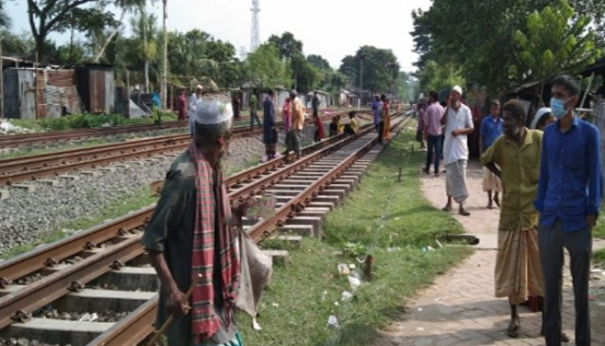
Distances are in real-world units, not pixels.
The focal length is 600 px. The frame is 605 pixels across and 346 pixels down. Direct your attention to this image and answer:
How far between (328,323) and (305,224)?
3136 mm

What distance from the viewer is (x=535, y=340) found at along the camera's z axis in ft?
16.1

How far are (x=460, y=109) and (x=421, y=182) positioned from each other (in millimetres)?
4215

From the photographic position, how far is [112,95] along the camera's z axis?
3413 centimetres

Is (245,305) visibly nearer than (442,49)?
Yes

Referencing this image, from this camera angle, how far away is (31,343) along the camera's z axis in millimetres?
4524

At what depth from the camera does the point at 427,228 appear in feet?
28.5

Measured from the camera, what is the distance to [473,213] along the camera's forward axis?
397 inches

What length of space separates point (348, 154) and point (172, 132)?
887 centimetres

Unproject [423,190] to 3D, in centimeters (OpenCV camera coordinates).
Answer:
(254, 36, 1266)

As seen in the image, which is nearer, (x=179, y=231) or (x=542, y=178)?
(x=179, y=231)

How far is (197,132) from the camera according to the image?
2.93 m

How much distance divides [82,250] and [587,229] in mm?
5120

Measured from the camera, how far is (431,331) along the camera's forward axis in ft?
16.8

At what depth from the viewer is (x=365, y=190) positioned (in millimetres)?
12561

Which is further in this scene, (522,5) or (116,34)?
(116,34)

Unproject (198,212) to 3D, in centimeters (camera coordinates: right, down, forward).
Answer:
(-49, 18, 280)

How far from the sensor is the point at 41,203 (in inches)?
371

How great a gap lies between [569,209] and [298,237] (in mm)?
3677

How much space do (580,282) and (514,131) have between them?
4.65 feet

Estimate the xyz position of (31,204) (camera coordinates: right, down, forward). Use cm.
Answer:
(-419, 49, 930)

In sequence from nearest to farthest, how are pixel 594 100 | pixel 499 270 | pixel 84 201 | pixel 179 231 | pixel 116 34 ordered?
pixel 179 231 → pixel 499 270 → pixel 84 201 → pixel 594 100 → pixel 116 34

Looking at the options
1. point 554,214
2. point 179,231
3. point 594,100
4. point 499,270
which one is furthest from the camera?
point 594,100
